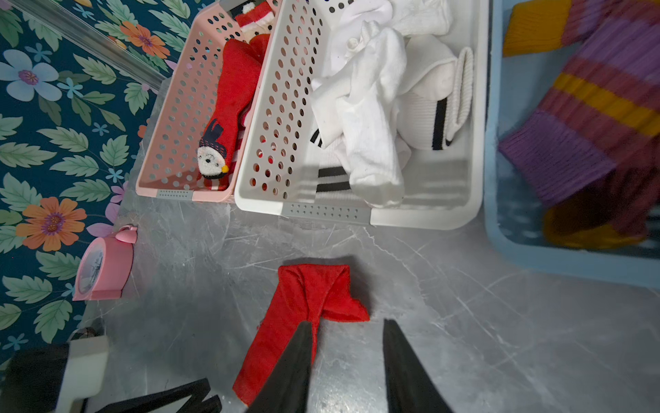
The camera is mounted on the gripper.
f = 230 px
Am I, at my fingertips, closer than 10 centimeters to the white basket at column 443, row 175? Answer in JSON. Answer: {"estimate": false}
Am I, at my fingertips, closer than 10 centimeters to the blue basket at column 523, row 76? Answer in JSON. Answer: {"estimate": false}
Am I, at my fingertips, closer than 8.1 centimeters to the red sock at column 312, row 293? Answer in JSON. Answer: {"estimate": false}
